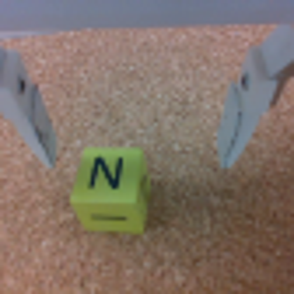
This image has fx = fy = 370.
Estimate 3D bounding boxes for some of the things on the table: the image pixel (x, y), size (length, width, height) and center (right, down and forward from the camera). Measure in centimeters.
yellow-green letter cube: [110, 190]; [3.6, 3.6, 3.3]; [-1.9, 2.5, 20.8] cm

